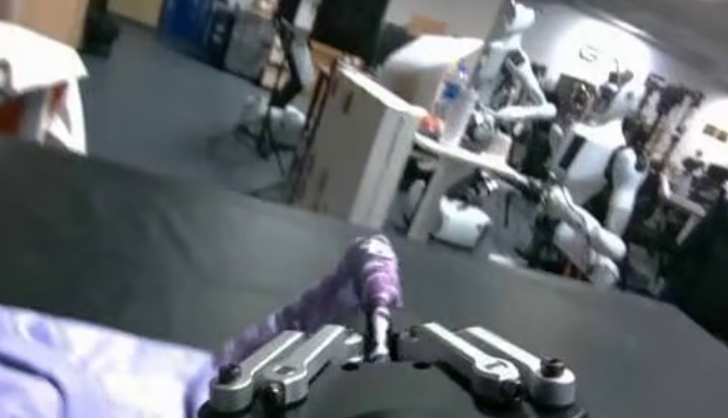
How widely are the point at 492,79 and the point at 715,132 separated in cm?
443.5

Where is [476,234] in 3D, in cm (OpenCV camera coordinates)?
(72.1, 16.6, 313.7)

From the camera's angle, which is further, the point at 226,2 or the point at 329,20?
the point at 226,2

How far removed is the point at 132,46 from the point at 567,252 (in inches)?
196.28

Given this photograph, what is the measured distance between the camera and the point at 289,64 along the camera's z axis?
11.981ft

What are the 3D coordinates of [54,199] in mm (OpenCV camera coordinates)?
(-294, -9, 455)

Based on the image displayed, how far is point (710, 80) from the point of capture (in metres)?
5.86

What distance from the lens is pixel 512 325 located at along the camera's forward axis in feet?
1.87

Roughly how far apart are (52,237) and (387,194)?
1096mm

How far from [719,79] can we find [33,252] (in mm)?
7265

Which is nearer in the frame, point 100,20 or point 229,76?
point 100,20

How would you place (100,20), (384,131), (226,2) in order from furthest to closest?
(226,2), (100,20), (384,131)

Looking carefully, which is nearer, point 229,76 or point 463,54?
point 463,54

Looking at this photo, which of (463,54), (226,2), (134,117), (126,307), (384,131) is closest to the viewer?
(126,307)

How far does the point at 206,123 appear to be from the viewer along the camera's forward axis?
12.139 ft

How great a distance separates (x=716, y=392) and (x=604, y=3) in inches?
255.32

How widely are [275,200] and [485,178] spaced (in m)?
1.16

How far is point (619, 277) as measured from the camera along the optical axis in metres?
2.38

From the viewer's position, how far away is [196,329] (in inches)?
14.41

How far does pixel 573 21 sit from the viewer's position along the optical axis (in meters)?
6.11

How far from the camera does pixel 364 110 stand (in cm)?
150.0

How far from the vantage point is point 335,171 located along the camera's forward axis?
1.66 m

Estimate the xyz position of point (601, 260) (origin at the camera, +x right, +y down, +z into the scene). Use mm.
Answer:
(1049, 226, 2164)
